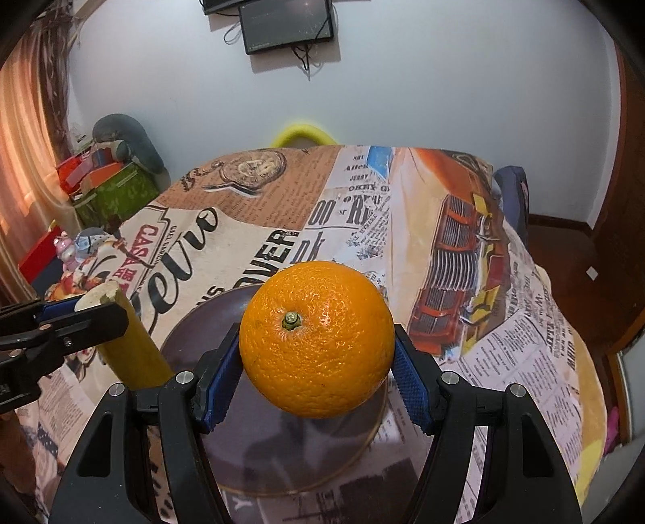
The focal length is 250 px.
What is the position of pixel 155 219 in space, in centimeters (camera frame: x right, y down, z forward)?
(-29.0, -8.6, 38.1)

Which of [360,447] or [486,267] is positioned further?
[486,267]

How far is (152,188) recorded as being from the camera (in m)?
1.305

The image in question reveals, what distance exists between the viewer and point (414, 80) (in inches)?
32.13

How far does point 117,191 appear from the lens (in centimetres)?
103.2

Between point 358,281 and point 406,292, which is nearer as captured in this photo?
point 358,281

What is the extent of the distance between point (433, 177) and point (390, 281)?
21.0 cm

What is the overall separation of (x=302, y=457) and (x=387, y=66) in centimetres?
124.9

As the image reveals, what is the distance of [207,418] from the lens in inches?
2.36

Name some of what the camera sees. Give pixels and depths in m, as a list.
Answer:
- stalk (129, 343): 0.106 m

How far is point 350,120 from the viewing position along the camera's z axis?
39.84 inches

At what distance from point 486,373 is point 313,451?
0.496ft

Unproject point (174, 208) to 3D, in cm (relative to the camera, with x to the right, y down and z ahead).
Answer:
(-25.9, -10.8, 39.9)

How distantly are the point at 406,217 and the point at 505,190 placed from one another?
102.9 centimetres

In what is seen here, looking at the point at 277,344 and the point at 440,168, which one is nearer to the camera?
the point at 277,344

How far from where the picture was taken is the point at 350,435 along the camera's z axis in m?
0.141

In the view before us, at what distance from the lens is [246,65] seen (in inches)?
33.76

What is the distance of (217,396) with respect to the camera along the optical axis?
71 mm
